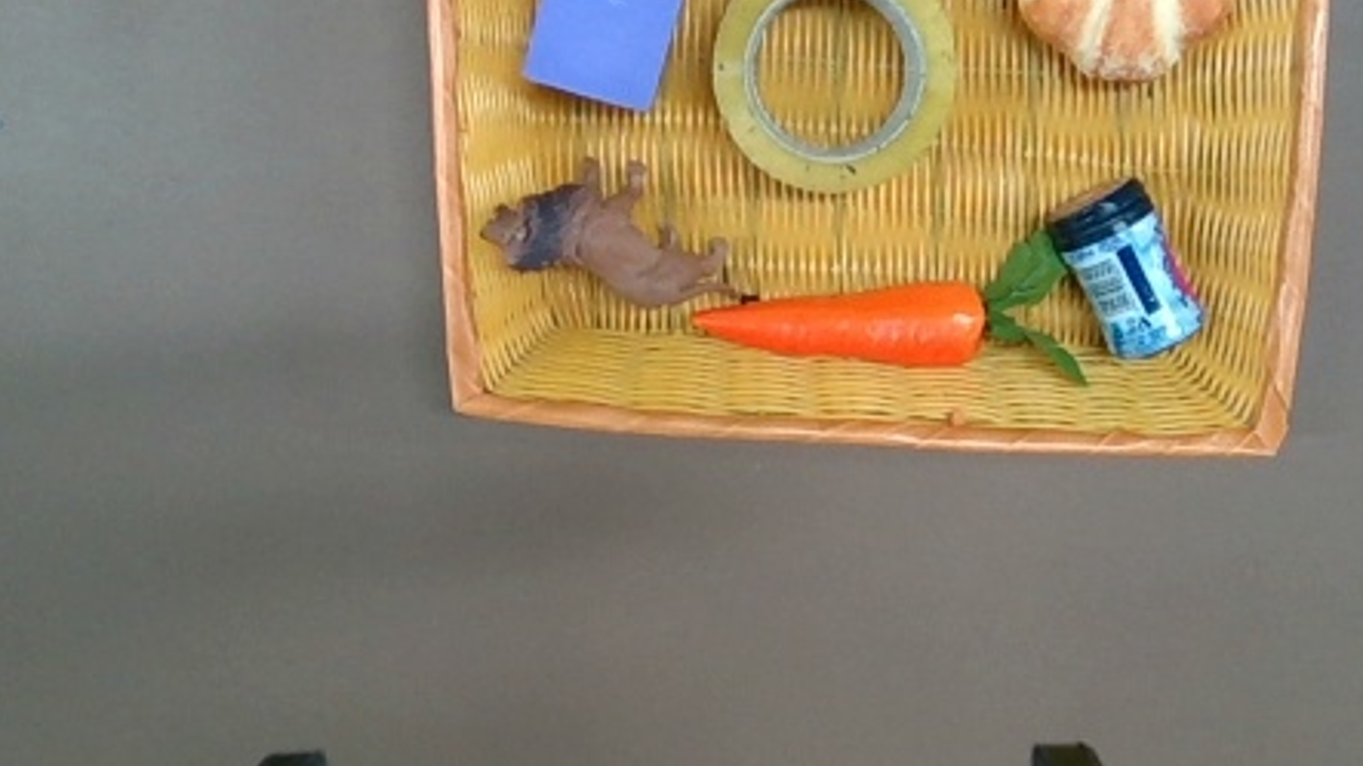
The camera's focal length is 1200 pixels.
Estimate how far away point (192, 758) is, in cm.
65.4
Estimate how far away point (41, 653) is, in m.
0.648
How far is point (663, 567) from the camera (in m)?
0.631
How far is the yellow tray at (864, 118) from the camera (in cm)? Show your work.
Real size ≈ 39.7 cm
Edge pixels: (430, 105), (1319, 132)
Size in pixels = √((1319 - 430)² + (132 - 105)²) = 889 px
Distance = focal length · real size / size in pixels = 1200 · 39.7 / 889 = 53.6 cm
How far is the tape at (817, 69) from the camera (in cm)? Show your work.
Real size ≈ 11.0 cm
Edge pixels: (715, 69), (955, 69)
Size in pixels = 955 - 715 = 240 px
Distance = focal length · real size / size in pixels = 1200 · 11.0 / 240 = 55.0 cm
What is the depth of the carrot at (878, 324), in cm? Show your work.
Real size ≈ 14.2 cm
Edge pixels: (696, 324), (986, 324)
Size in pixels = 986 - 696 = 290 px
Distance = focal length · real size / size in pixels = 1200 · 14.2 / 290 = 58.8 cm
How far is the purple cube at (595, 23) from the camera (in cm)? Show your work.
Real size ≈ 5.9 cm
Edge pixels: (540, 8), (670, 45)
Size in pixels = √((670 - 540)² + (45 - 8)²) = 135 px
Distance = focal length · real size / size in pixels = 1200 · 5.9 / 135 = 52.4 cm
